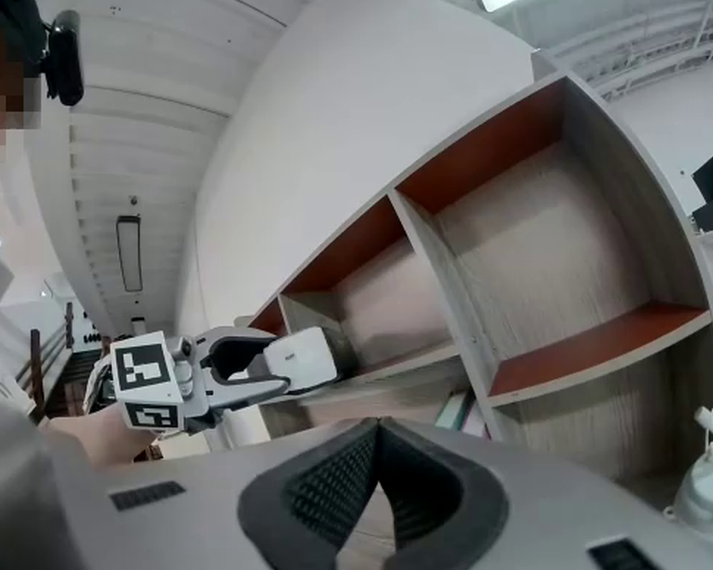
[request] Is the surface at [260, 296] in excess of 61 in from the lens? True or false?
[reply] false
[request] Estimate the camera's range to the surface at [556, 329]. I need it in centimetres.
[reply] 23.8
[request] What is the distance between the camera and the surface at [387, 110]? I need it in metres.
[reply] 0.434
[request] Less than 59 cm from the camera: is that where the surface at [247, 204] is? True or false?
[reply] false
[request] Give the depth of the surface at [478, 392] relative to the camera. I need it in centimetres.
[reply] 19.9
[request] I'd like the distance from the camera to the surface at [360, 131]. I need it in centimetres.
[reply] 48.3
